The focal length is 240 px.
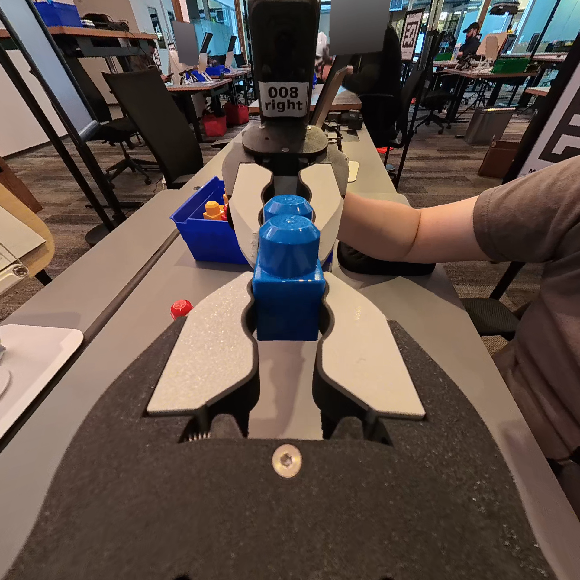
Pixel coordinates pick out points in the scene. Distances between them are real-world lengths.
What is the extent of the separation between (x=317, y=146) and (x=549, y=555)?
39.0 centimetres

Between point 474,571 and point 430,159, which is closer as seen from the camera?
point 474,571

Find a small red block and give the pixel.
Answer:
(181, 308)

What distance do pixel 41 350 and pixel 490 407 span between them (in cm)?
60.5

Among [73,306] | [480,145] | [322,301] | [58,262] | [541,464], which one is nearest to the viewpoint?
[322,301]

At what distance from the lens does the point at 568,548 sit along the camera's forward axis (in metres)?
0.21

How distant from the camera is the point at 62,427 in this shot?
283 millimetres

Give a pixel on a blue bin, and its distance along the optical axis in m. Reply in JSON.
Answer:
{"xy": [204, 248], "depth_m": 0.476}

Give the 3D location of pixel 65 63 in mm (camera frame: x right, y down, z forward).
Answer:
(-663, -667, 718)

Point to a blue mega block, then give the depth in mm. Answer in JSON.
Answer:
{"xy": [288, 307], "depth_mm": 111}

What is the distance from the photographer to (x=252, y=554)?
1.51 inches

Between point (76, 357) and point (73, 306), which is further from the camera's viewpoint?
point (73, 306)

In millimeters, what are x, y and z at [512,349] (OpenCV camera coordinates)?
(351, 93, 384)

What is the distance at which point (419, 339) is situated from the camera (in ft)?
1.18

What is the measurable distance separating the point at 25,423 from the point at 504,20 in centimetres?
688.7

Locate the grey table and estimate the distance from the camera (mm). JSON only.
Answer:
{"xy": [119, 314], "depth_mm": 407}

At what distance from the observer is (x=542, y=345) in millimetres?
317

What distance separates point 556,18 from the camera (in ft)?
13.41

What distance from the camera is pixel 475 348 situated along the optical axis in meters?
0.35

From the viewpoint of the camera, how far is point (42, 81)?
0.59 metres

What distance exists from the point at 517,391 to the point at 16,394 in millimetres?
662
